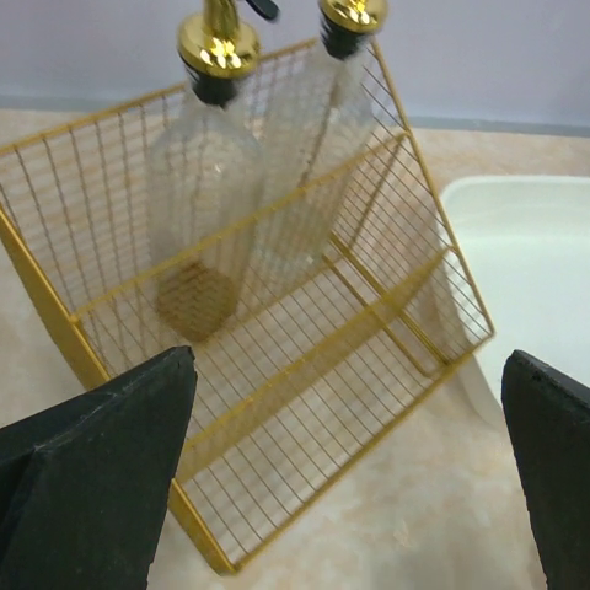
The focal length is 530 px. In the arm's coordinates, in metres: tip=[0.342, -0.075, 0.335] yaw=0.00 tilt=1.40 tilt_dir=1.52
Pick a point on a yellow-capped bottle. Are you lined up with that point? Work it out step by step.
Yellow-capped bottle: pixel (205, 160)
Spot straight below the gripper: (232, 516)
Offset right in the picture ≈ -0.052 m
Offset up in the picture ≈ 0.134 m
Picture right, in the arm's axes = (cos(yaw), sin(yaw)) = (cos(0.00), sin(0.00)) = (1.000, 0.000)
Picture up, in the arm's axes = (-sin(yaw), cos(yaw)) = (0.000, 1.000)
Move = offset right × picture right + offset up × picture up = -0.052 × (1.000, 0.000) + 0.134 × (0.000, 1.000) = (-0.052, 0.134) m
New position = tip + move = (0.342, -0.075) + (-0.052, 0.134) = (0.290, 0.059) m
Length of the move = √((-0.052)² + 0.134²) = 0.144 m
Lined up (within 0.02 m)? 0.144 ≥ 0.02, so no
